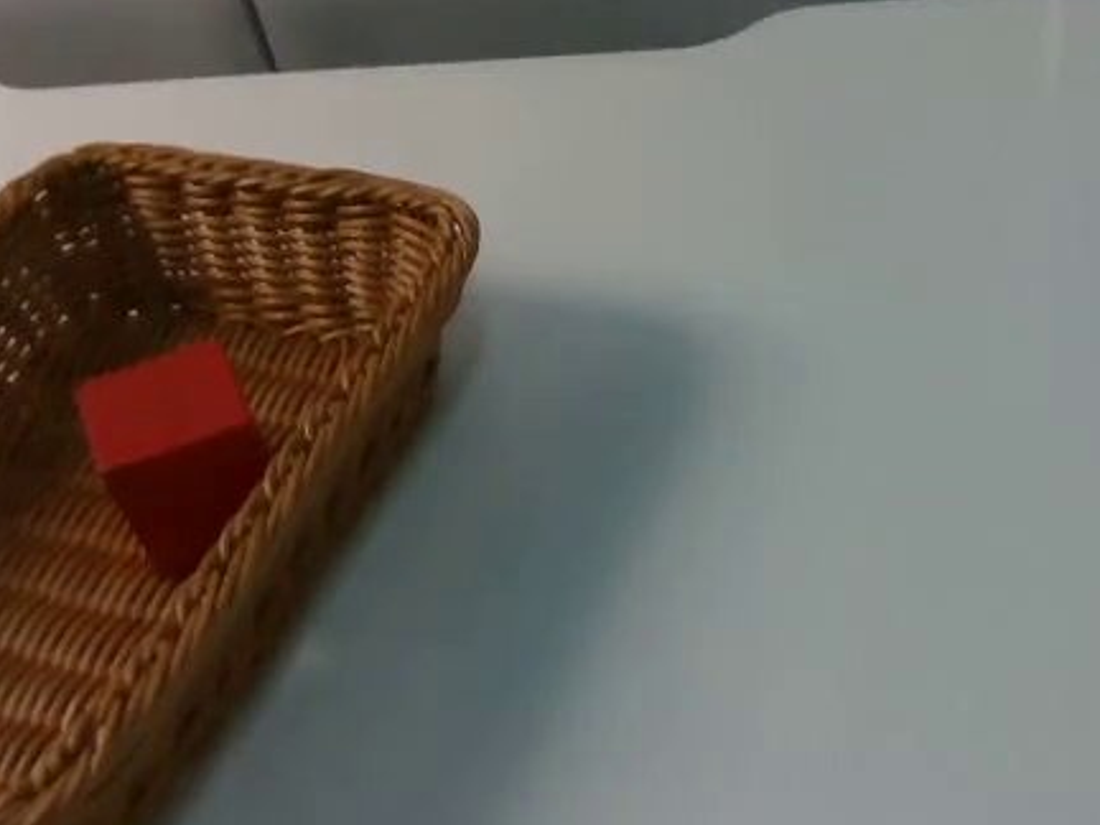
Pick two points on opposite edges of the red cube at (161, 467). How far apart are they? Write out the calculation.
Real size ≈ 5.0 cm
Opposite edges: (110, 491), (256, 423)
Apparent size = √((256 - 110)² + (491 - 423)²) = 161 px
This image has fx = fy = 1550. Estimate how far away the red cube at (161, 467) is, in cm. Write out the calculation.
Distance = focal length × real size / apparent size = 1550 × 5.0 / 161 = 48.1 cm
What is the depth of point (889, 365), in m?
0.574
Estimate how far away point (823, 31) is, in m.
0.729
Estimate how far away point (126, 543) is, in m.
0.544
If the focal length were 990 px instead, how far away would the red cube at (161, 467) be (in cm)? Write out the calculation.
Distance = focal length × real size / apparent size = 990 × 5.0 / 161 = 30.7 cm
